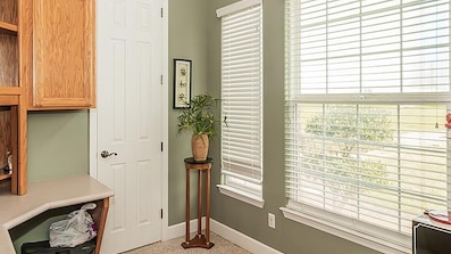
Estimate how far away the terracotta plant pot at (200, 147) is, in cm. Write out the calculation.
Endpoints: (200, 133), (200, 162)
Physical size ≈ 27.3 cm
Size in the image = 162 − 133 = 29 px
Focal length ≈ 340 px
Depth = focal length × physical size / size in the image = 340 × 27.3 / 29 = 320.1 cm
